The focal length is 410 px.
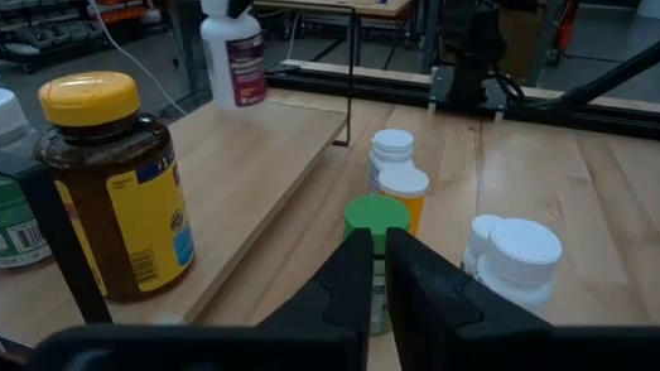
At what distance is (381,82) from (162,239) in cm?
56.9

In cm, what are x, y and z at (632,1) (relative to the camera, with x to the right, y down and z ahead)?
(334.3, -202.8, 429.2)

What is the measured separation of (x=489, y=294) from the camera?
68mm

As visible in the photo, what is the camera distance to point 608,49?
3.53m

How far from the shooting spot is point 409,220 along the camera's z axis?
27.0cm

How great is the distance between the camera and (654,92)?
280.1 centimetres

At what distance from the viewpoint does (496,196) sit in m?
0.47

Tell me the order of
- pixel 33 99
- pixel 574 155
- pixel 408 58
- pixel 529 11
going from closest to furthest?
1. pixel 574 155
2. pixel 529 11
3. pixel 33 99
4. pixel 408 58

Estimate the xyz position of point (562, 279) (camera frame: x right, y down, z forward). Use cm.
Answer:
(20.7, 8.4, 35.4)

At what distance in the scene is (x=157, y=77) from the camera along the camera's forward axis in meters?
3.06

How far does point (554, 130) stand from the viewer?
621mm

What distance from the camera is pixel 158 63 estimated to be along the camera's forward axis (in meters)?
3.36

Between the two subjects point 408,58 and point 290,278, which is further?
point 408,58

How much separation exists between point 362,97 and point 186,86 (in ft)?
8.19

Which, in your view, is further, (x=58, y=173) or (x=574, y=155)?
(x=574, y=155)

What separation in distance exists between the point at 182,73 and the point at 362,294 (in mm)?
3396

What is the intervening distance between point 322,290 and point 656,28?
18.998 ft

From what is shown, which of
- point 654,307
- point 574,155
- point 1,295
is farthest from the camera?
point 574,155

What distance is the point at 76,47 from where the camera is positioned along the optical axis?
354.8cm

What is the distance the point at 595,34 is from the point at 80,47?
4.89 metres

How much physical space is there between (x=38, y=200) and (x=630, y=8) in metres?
5.88

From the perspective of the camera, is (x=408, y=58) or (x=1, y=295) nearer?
(x=1, y=295)

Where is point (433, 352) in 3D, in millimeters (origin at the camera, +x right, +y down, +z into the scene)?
(18, 29, 69)
